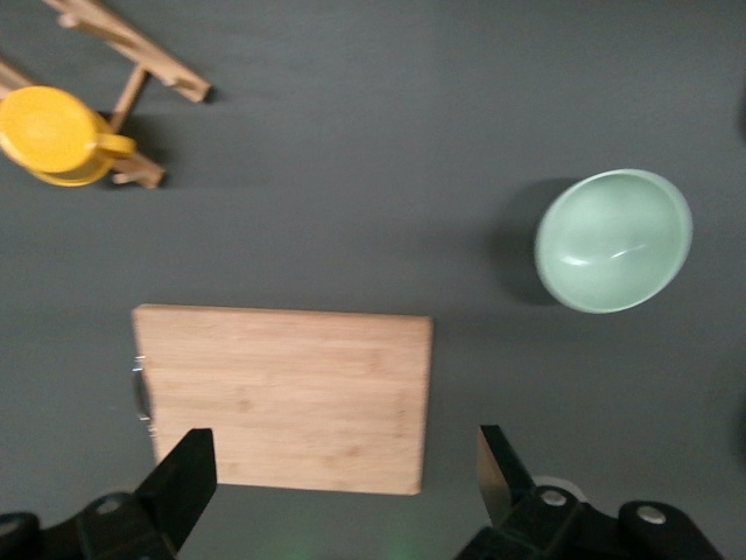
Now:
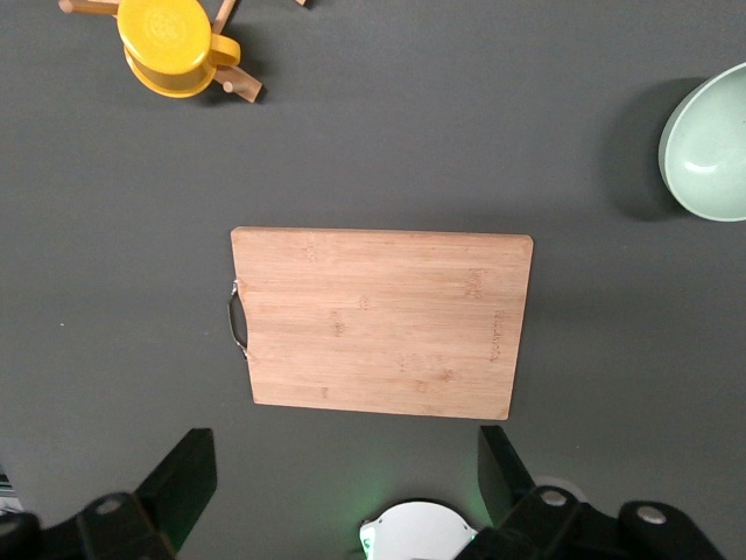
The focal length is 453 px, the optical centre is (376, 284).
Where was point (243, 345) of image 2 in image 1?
[148, 421]
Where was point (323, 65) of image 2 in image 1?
[223, 156]
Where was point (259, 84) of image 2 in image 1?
[160, 171]
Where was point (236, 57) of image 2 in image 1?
[128, 152]
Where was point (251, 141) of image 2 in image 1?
[154, 223]
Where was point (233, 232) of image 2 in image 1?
[136, 310]
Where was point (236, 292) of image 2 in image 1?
[139, 368]
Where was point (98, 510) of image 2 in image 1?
on the gripper
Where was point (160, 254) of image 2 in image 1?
[62, 330]
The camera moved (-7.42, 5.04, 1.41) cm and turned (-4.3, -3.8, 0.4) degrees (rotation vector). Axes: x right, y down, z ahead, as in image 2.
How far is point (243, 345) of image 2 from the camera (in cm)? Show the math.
Match in image 1: (148, 421)
Lens distortion: small
Corrected for the turn = (148, 421) rotated by (4.3, 3.8, -0.4) degrees = (189, 383)
Shift in x = 189 − 243 = -54 px
Pixels from centre = 189 − 376 = -187 px
Depth = (focal length × move right − pixels from centre × move ahead) / shift = (453 × (-7.42) − (-187) × 1.41) / (-54) = (-3361.26 − (-263.67)) / (-54) = -3097.59 / (-54) = 57.4 cm
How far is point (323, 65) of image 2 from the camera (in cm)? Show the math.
Match in image 1: (223, 156)
Lens distortion: small
Corrected for the turn = (223, 156) rotated by (4.3, 3.8, -0.4) degrees = (252, 122)
Shift in x = 252 − 323 = -71 px
Pixels from centre = 252 − 376 = -124 px
Depth = (focal length × move right − pixels from centre × move ahead) / shift = (453 × (-7.42) − (-124) × 1.41) / (-71) = (-3361.26 − (-174.84)) / (-71) = -3186.42 / (-71) = 44.9 cm
